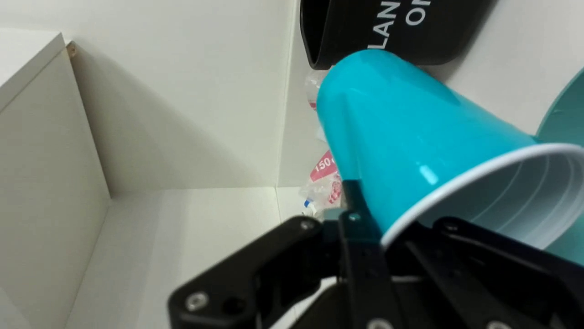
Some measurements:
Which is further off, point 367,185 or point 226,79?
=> point 226,79
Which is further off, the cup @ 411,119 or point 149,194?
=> point 149,194
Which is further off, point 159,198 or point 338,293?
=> point 159,198
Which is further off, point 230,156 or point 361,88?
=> point 230,156
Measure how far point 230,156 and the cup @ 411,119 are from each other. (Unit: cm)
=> roughly 59.1 cm
